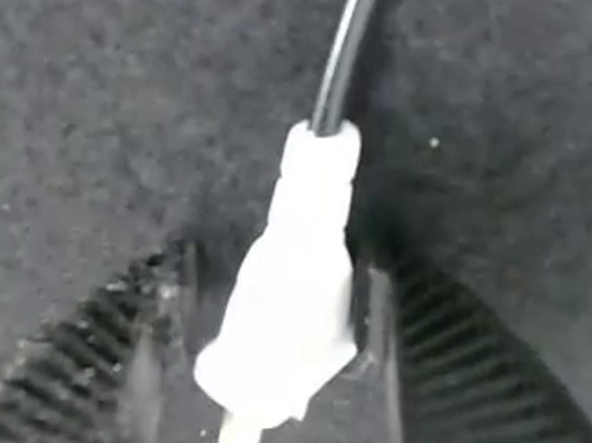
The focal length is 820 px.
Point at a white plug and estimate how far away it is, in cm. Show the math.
Position in the image: (291, 302)
Opposite edges: (239, 271), (351, 318)
Size in pixels = √((351 − 239)² + (318 − 271)²) = 121 px
Physical size ≈ 1.7 cm
Depth = focal length × physical size / size in pixels = 820 × 1.7 / 121 = 11.5 cm
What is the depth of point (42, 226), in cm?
11.8
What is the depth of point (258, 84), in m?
0.100
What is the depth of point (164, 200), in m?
0.112
